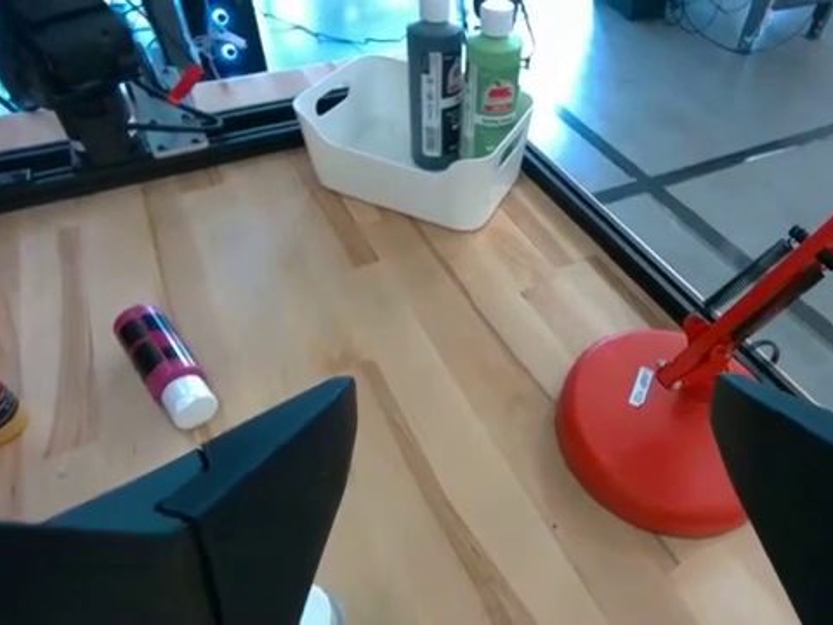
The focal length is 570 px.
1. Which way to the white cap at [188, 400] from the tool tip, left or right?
left
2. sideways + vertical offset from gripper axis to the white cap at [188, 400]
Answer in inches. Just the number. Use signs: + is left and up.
7.9, -4.7
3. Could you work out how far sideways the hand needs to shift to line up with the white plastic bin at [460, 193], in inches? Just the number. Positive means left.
1.6
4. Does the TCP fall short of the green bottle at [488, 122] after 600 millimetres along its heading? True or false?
False.
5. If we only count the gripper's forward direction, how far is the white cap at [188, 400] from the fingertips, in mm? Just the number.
209
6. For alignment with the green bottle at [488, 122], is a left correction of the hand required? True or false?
True.
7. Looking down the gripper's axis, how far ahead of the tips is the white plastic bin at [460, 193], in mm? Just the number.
391
